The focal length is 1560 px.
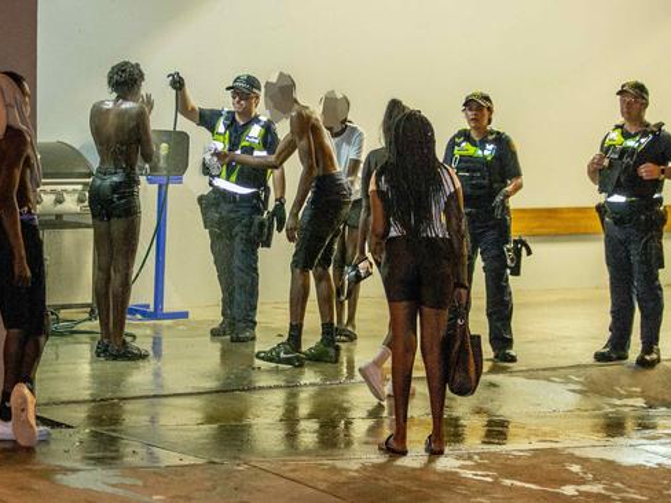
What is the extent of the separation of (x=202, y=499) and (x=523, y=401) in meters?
3.88

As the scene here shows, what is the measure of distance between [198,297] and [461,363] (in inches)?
261

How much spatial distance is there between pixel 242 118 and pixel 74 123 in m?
1.91

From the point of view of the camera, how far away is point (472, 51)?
643 inches

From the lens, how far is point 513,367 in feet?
39.0

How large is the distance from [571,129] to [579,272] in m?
1.58

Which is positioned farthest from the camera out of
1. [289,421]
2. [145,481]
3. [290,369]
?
[290,369]

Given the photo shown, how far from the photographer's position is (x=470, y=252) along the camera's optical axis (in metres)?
12.0

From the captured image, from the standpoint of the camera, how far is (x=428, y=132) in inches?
334

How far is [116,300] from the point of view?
38.9 ft

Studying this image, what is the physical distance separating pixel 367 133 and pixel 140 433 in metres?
7.07

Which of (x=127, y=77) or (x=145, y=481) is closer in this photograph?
(x=145, y=481)

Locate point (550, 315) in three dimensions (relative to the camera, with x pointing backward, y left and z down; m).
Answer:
(-15.03, -2.07, 0.62)

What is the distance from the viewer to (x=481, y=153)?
39.6 feet

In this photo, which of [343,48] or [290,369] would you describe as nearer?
[290,369]

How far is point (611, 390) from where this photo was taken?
37.1 feet

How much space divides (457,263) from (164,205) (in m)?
5.90

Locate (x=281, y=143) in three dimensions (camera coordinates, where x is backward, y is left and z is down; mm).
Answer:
(-12039, 419, -833)

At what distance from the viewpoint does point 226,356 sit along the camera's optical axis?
1203 cm

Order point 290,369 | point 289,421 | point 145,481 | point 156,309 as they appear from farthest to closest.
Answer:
1. point 156,309
2. point 290,369
3. point 289,421
4. point 145,481

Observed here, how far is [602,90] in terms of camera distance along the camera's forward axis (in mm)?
17112

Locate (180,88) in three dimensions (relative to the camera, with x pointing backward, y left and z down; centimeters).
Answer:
(-1294, 128, -135)
